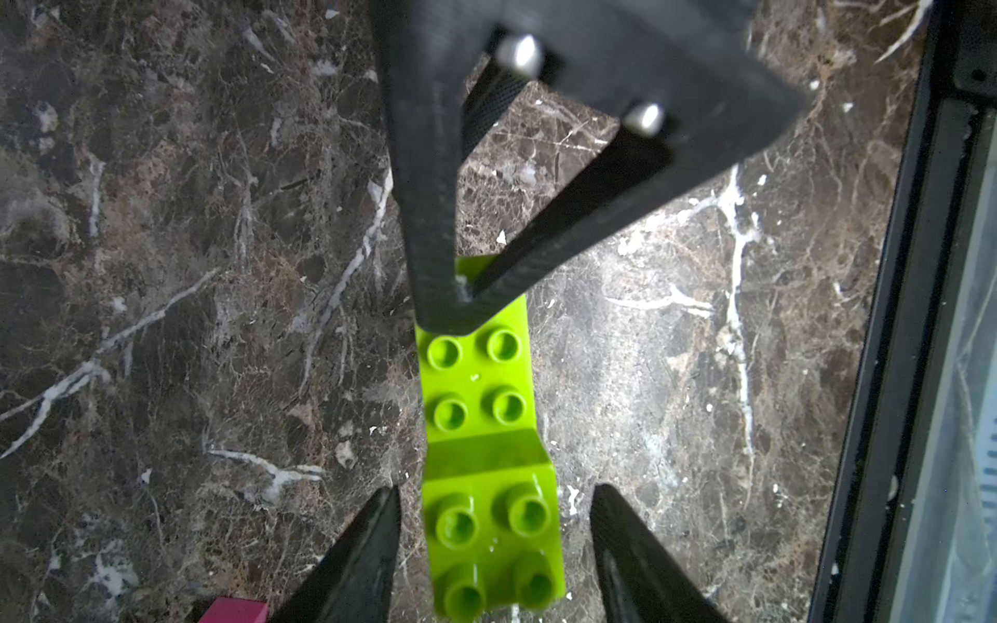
Q1. From the tips of the fingers, how far is it to the lime lego brick, in m?
A1. 0.016 metres

